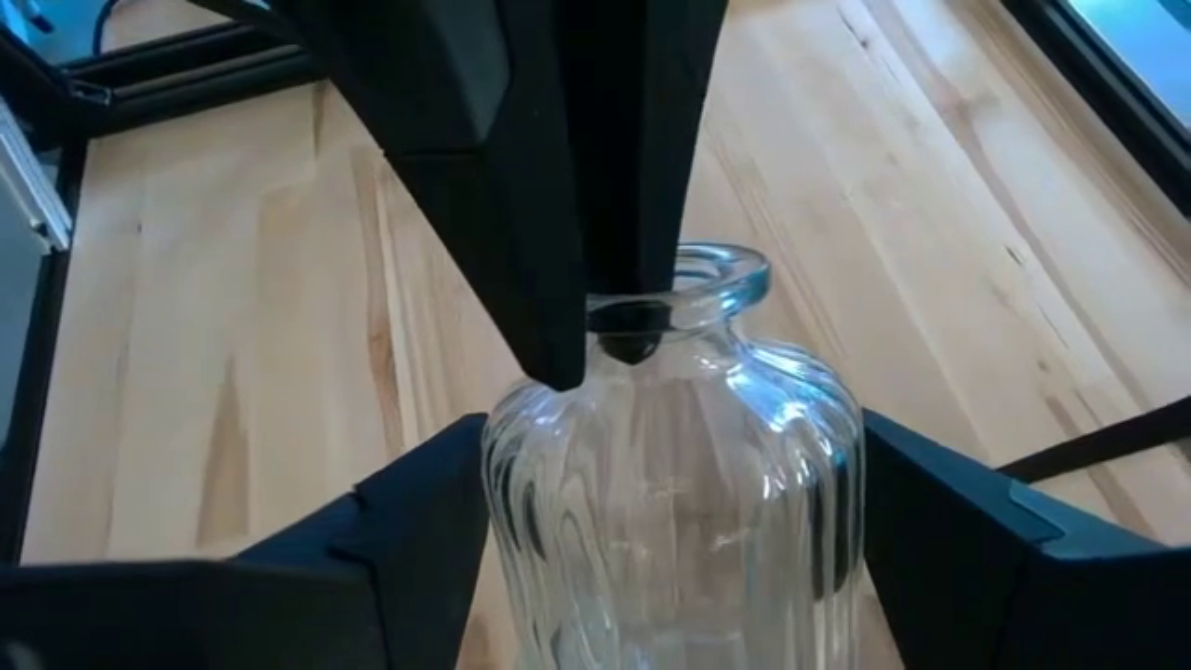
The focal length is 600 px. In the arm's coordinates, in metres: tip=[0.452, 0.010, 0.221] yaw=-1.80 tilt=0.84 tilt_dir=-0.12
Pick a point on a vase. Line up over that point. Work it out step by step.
Vase: pixel (670, 464)
Going straight down, the gripper lands at: (666, 436)
Offset right in the picture: about 0.001 m
Offset up in the picture: about -0.011 m
Picture right, in the arm's axes = (cos(yaw), sin(yaw)) = (cos(-1.80), sin(-1.80)) = (-0.227, -0.974)
Picture up, in the arm's axes = (-sin(yaw), cos(yaw)) = (0.974, -0.227)
Move = offset right * picture right + offset up * picture up = 0.001 * (-0.227, -0.974) + (-0.011) * (0.974, -0.227) = (-0.011, 0.002) m
Target = tip + move = (0.452, 0.010) + (-0.011, 0.002) = (0.441, 0.012) m
Distance to move = sqrt((-0.011)^2 + 0.002^2) = 0.011 m
Lined up before moving (within 0.02 m)? 0.011 < 0.02, so yes
